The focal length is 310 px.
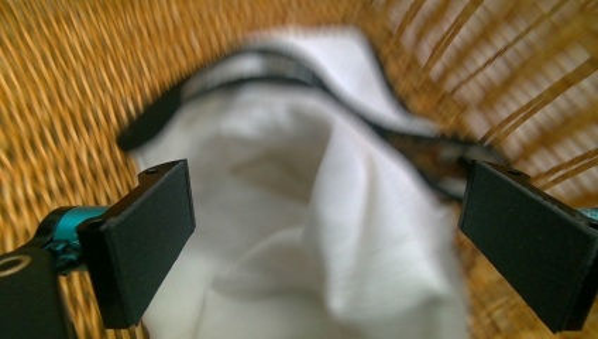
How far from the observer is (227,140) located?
0.534 ft

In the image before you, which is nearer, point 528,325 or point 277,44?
point 528,325

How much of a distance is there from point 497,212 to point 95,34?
0.786ft

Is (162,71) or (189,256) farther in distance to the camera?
(162,71)

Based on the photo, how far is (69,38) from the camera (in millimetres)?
195

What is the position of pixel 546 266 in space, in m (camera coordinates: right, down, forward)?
(0.057, 0.022, 0.070)

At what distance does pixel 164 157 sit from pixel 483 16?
18.3cm

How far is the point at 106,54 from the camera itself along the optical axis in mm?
191

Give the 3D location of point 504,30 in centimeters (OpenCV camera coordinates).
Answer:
(10.0, -6.8, 14.8)

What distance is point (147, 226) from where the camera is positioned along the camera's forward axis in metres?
0.074

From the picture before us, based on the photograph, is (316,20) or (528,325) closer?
(528,325)

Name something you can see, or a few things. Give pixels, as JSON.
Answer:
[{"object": "white cloth", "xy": [296, 233]}, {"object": "black trim band", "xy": [233, 69]}]

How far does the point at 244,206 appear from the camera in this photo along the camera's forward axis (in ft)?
0.530

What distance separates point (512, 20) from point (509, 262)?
0.122 metres

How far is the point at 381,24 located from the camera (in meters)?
0.206

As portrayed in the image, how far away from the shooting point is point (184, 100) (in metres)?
0.180

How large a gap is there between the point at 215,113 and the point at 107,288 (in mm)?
125

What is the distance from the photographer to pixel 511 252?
81mm
